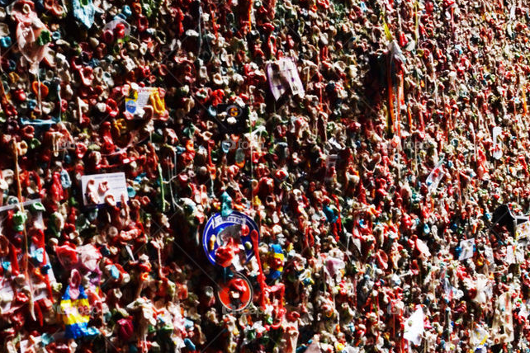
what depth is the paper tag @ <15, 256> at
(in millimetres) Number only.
2073
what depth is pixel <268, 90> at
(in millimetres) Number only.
2582
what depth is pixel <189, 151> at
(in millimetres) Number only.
2380
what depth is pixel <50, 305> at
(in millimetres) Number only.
2120
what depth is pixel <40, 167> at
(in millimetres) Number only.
2124
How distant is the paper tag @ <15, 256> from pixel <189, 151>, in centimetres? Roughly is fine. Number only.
46
